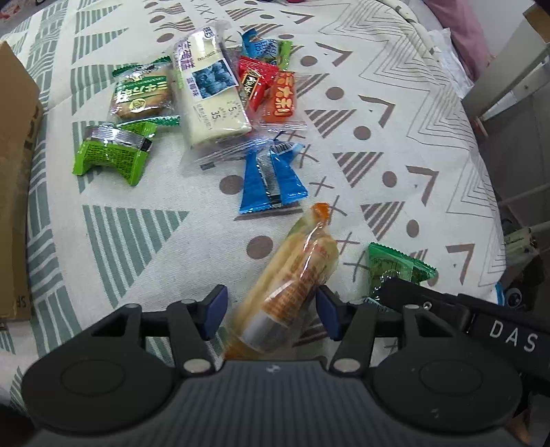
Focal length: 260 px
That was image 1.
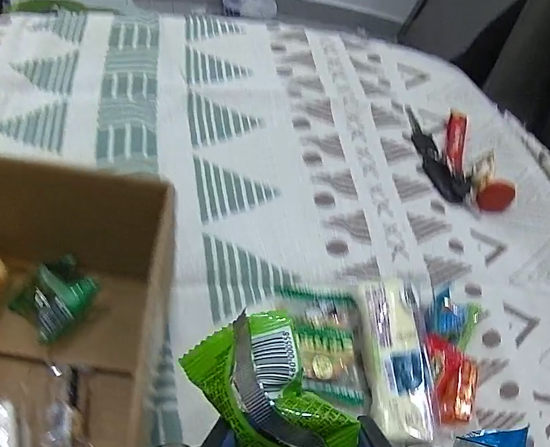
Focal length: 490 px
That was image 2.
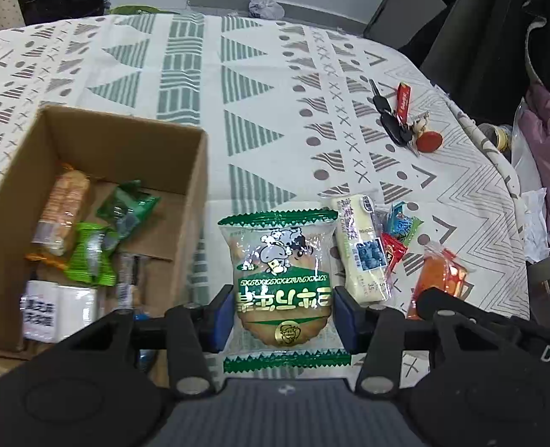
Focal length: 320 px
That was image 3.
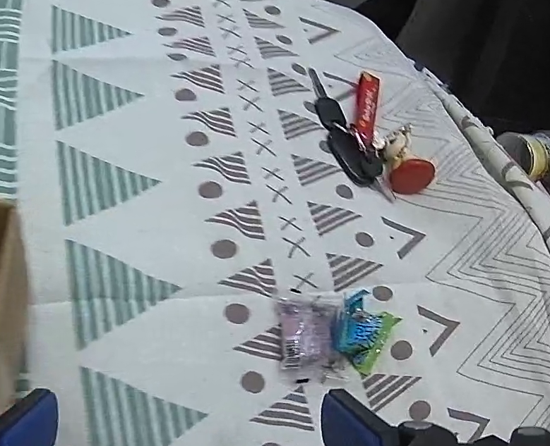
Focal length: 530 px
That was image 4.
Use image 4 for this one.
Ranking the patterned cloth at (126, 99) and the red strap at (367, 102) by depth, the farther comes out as the red strap.
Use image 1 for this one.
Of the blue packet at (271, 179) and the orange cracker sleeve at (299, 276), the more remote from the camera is the blue packet.
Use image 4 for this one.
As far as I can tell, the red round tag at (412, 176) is 18 inches from the camera.
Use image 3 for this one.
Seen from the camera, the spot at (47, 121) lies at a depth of 8 inches.
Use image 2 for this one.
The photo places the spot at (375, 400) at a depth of 11 inches.
